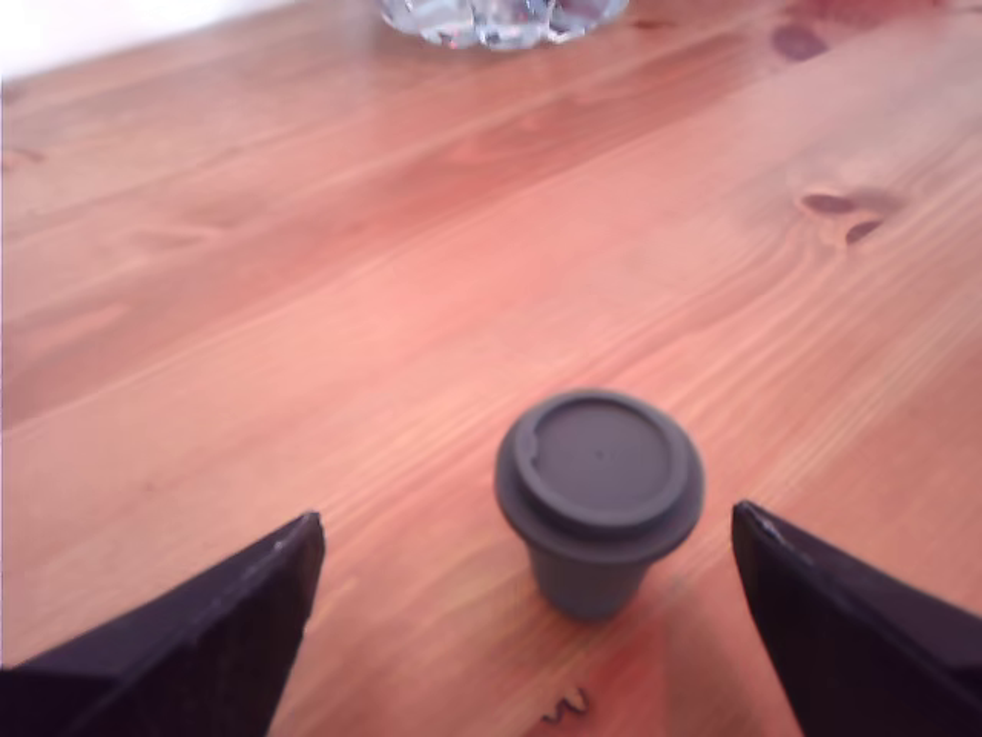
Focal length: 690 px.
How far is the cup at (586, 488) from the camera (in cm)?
11.5
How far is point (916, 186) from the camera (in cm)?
24.4
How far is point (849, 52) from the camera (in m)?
0.32
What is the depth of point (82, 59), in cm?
34.5
